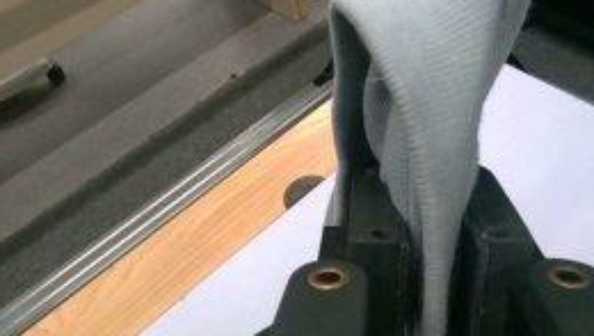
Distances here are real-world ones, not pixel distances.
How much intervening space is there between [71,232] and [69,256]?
0.247ft

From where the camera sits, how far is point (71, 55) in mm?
1865

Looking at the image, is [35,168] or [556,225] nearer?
[556,225]

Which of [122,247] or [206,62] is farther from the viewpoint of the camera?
[206,62]

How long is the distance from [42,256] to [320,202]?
112.1 cm

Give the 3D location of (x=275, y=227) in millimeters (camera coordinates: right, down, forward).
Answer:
(-18, 53, 449)

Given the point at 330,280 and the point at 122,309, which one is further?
the point at 122,309

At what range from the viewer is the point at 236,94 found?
1537mm

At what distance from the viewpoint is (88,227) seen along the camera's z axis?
136.3 cm

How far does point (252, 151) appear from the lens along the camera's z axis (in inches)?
54.19

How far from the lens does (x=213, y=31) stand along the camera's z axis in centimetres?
175.6

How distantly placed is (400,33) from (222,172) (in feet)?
4.28

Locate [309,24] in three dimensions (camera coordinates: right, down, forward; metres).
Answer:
(0.046, -0.479, 1.664)

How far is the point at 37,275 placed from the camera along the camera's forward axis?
4.294 feet

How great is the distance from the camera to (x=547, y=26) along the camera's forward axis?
1412 mm

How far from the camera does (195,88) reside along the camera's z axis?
1594 millimetres

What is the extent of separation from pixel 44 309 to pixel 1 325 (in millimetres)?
100
